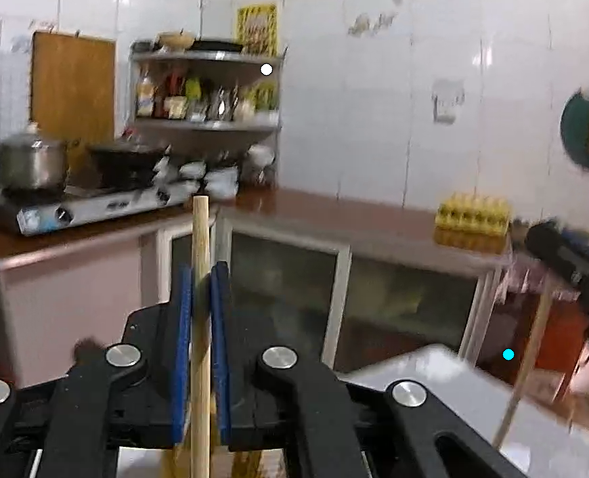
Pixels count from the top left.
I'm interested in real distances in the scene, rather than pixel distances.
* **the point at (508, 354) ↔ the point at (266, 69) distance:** 177 cm
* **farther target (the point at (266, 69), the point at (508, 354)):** the point at (266, 69)
